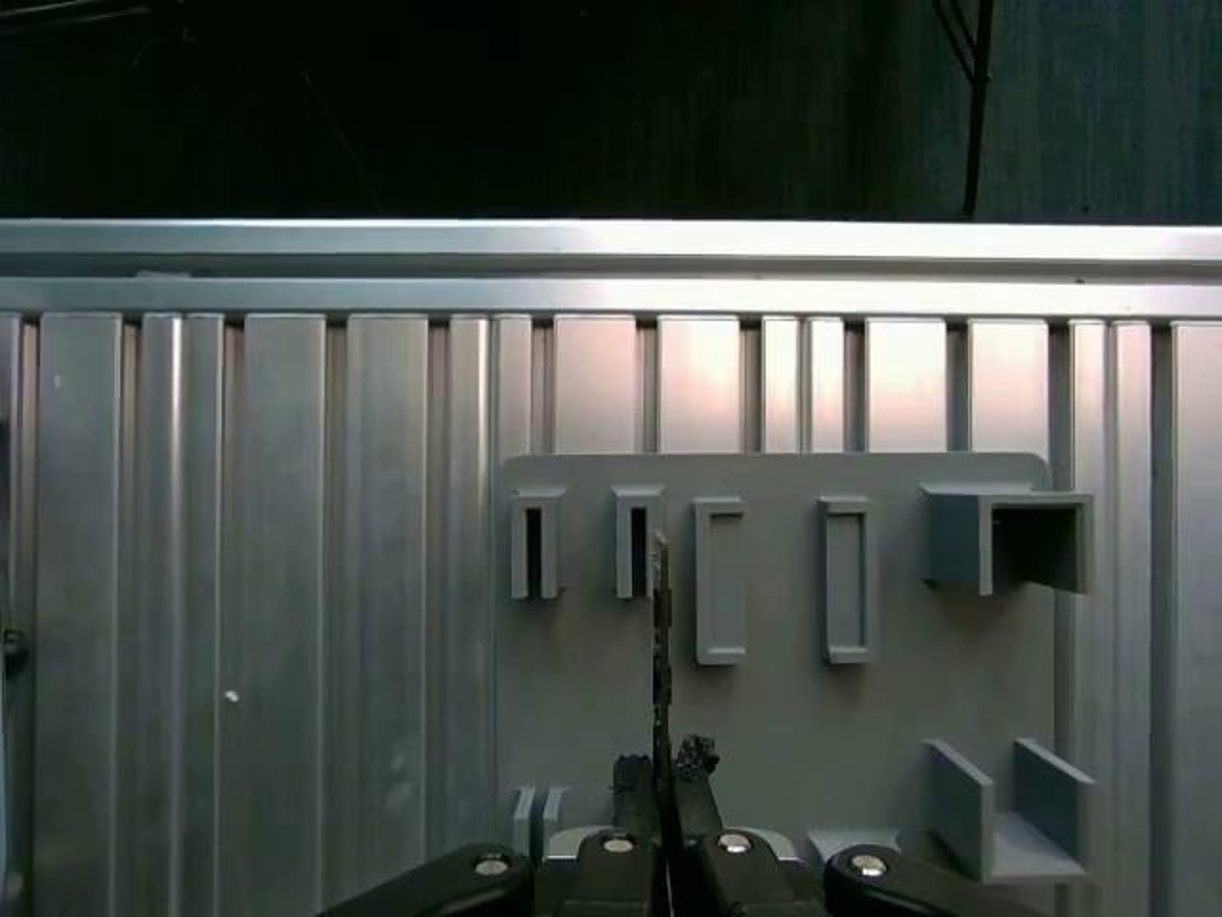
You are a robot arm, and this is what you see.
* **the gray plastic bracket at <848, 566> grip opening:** 0.019 meters
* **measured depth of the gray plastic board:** 0.280 meters
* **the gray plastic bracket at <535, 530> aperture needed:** 0.016 meters
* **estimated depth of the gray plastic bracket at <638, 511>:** 0.267 meters
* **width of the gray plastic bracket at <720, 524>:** 0.018 meters
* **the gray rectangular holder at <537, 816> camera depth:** 0.275 meters
